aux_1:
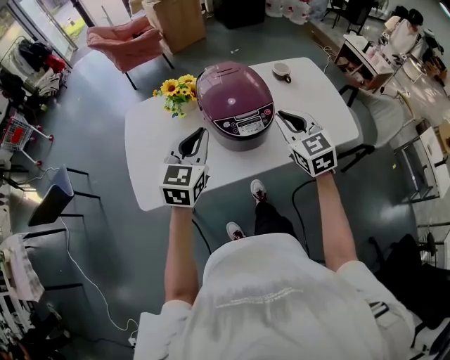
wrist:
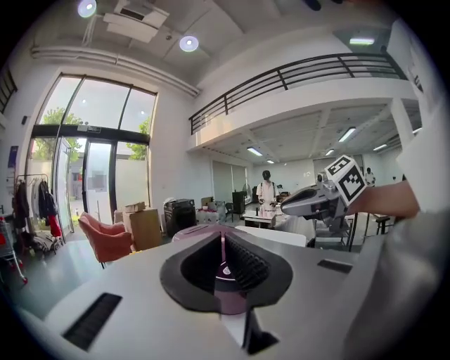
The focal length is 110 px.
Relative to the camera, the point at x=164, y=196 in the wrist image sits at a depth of 2.82m.
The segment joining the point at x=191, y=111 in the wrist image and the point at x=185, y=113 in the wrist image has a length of 0.36m.
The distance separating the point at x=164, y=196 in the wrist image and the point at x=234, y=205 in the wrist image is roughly 3.23m.
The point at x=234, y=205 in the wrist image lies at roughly 4.97m from the camera.
